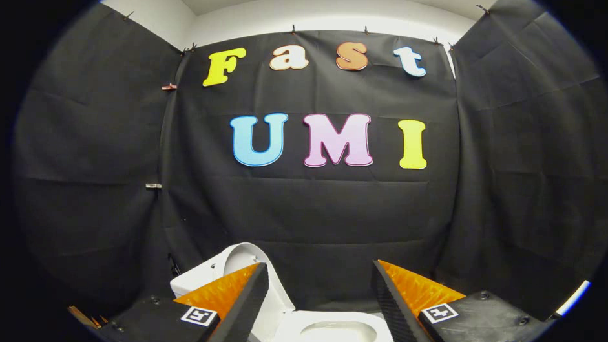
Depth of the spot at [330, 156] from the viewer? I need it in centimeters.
The spot at [330, 156] sits about 98.4 cm away.
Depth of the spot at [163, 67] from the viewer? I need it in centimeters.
The spot at [163, 67] sits about 109.1 cm away.
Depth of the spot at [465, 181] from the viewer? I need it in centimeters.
The spot at [465, 181] sits about 83.2 cm away.
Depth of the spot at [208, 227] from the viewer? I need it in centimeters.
The spot at [208, 227] sits about 99.2 cm away.
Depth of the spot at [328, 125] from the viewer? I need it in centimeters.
The spot at [328, 125] sits about 102.4 cm away.
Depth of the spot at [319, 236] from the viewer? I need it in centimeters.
The spot at [319, 236] sits about 92.5 cm away.
